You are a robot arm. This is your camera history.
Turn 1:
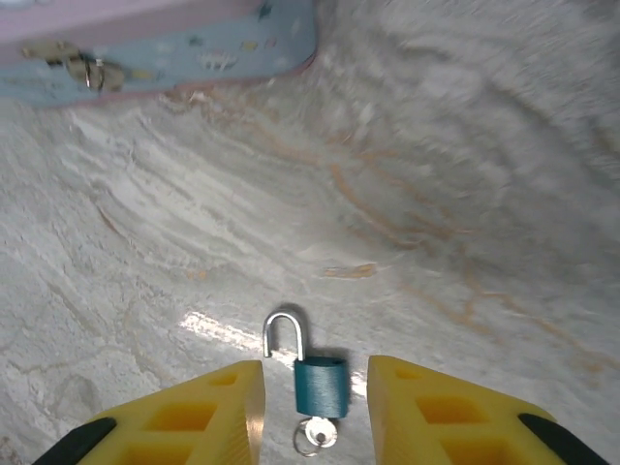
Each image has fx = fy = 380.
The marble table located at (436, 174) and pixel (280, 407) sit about 13.3 centimeters from each other.
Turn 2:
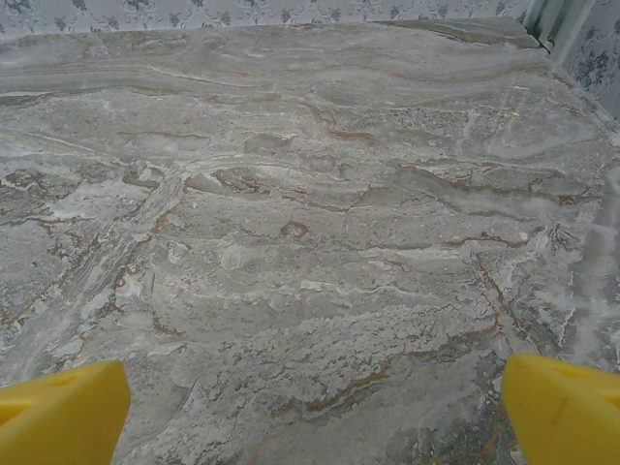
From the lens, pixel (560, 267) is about 18.9 centimeters away.
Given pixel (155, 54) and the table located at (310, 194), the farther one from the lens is pixel (155, 54).
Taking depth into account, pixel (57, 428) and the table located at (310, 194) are 17.2 centimeters apart.
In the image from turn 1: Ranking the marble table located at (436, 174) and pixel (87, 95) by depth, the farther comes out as pixel (87, 95).
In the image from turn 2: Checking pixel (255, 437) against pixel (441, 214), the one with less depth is pixel (255, 437).
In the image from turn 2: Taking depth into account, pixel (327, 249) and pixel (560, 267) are 11.8 centimeters apart.
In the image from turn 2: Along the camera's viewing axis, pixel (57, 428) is 7.0 centimeters out.
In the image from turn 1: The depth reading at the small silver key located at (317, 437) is 18.2 centimeters.
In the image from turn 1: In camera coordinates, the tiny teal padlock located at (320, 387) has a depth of 16.9 centimeters.
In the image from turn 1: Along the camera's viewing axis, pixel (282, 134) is 18.0 centimeters out.
